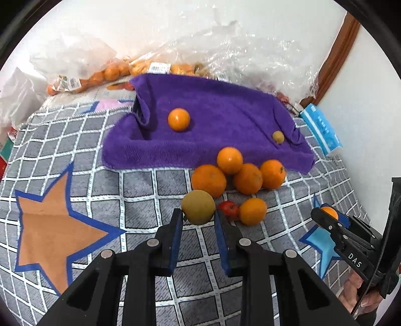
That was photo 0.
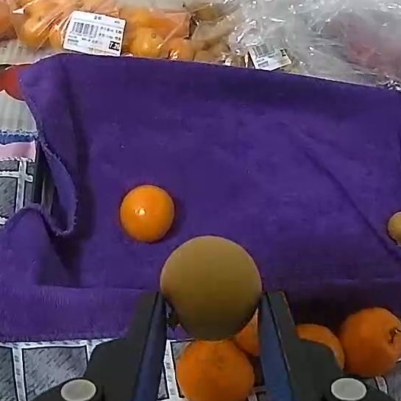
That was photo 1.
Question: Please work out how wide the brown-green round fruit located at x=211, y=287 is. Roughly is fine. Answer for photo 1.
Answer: 0.03 meters

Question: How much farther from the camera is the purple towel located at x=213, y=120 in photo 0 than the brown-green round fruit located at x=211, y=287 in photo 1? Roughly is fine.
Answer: 0.15 meters

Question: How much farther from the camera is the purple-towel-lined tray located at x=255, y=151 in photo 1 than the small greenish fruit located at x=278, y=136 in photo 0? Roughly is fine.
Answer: 0.09 meters

